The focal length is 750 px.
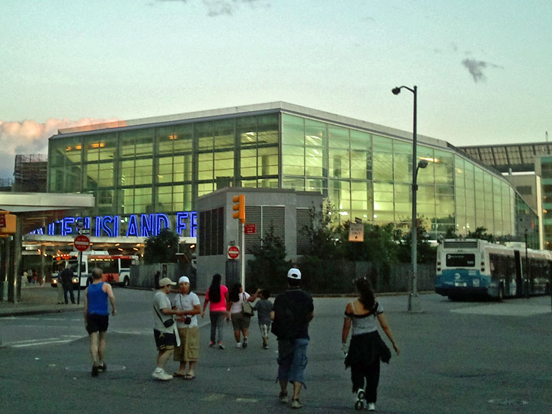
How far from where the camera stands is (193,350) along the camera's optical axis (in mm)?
12136

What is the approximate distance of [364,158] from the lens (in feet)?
255

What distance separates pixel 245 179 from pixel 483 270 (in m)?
41.4

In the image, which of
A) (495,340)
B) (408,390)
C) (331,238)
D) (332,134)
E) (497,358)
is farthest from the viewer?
(332,134)

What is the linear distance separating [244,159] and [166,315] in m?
65.8

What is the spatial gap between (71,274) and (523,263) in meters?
26.5

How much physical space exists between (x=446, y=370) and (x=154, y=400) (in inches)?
225

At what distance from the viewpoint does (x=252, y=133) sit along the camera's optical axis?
7682 cm

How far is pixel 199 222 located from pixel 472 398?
4688 centimetres

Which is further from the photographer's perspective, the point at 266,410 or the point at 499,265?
the point at 499,265

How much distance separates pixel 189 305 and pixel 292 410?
365 cm

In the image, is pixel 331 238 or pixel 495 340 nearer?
pixel 495 340

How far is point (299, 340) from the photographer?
9.83 metres

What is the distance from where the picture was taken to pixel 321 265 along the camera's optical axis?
48.9 metres

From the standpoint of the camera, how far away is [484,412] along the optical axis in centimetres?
931

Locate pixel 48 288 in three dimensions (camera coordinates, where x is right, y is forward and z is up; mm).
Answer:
(-19368, 63576, -6961)

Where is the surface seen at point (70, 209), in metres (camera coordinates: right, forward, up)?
(-9.92, 36.09, -0.11)

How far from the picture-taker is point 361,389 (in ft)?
30.6

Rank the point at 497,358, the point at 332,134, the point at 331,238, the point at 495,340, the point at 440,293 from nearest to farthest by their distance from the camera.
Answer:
1. the point at 497,358
2. the point at 495,340
3. the point at 440,293
4. the point at 331,238
5. the point at 332,134

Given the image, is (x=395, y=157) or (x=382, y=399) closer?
(x=382, y=399)

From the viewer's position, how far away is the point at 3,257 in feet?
131

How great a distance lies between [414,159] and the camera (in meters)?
35.5

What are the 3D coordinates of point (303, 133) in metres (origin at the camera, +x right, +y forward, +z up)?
(2.79, 75.37, 7.45)
